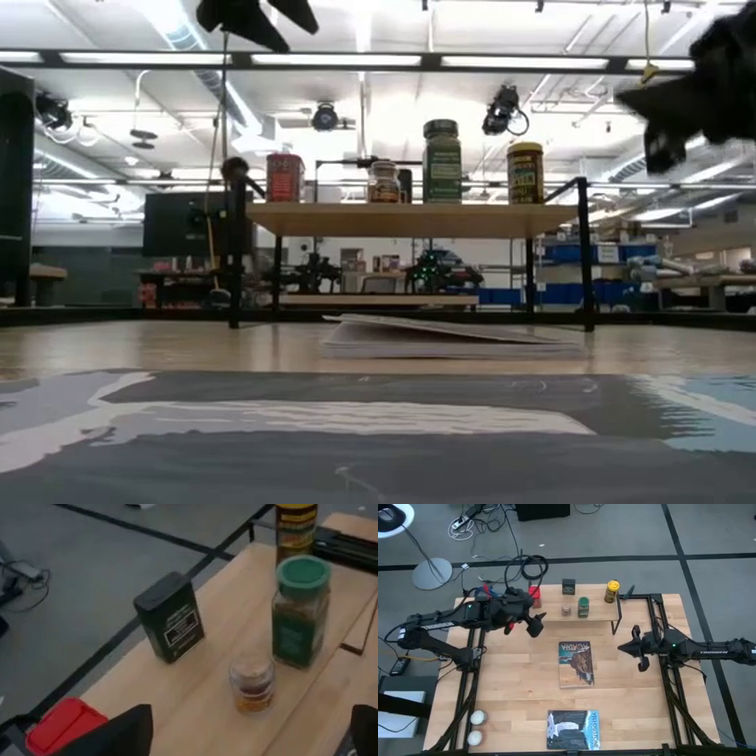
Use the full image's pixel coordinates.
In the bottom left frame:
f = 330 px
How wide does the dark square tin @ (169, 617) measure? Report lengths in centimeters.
5.9cm
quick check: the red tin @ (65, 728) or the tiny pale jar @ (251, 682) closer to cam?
The red tin.
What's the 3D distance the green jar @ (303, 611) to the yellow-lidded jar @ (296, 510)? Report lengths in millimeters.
Roughly 157mm in a straight line.
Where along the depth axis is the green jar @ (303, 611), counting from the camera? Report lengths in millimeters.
274mm.
